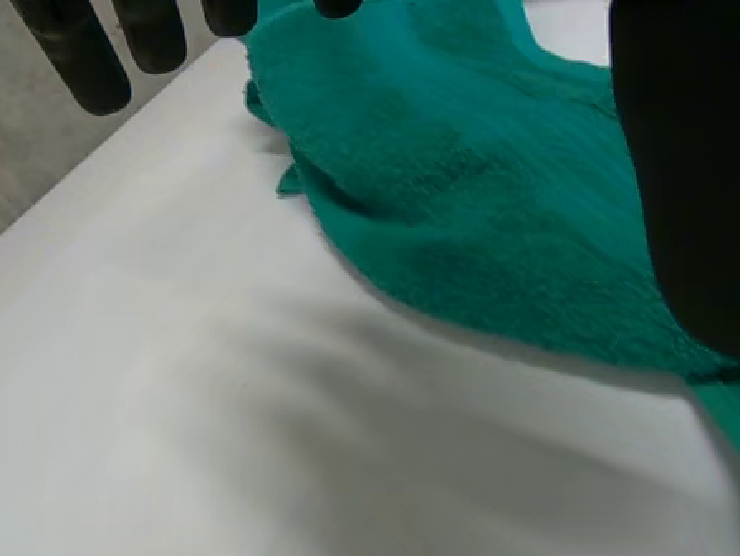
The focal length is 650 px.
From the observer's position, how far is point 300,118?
0.924 ft

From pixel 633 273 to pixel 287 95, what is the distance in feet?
0.560

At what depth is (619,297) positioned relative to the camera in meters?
0.184

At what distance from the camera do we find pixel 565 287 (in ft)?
0.641

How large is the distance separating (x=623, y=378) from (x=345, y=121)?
0.153m

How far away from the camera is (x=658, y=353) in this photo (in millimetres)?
173

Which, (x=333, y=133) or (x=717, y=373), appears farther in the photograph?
(x=333, y=133)

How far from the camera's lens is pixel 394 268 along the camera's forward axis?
244 mm

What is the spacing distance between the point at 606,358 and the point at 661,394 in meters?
0.017

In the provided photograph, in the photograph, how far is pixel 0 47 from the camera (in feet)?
1.902

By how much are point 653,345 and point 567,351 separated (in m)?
0.024

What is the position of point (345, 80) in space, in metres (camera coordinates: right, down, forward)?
(-0.011, -0.085, 0.277)

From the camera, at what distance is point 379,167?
0.840 ft

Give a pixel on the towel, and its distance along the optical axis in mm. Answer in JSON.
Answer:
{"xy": [485, 172], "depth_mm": 231}

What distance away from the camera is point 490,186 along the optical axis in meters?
0.228

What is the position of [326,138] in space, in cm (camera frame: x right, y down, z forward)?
(-1.8, -5.9, 27.3)

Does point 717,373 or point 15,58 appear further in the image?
point 15,58
